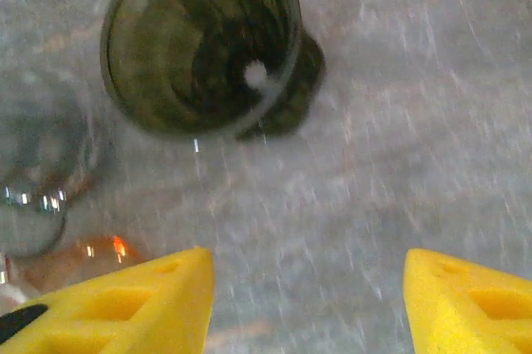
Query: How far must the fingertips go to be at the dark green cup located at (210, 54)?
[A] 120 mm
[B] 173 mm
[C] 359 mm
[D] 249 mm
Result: B
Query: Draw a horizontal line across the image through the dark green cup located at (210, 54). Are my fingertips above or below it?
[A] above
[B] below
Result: B
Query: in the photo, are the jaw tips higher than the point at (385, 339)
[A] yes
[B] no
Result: A
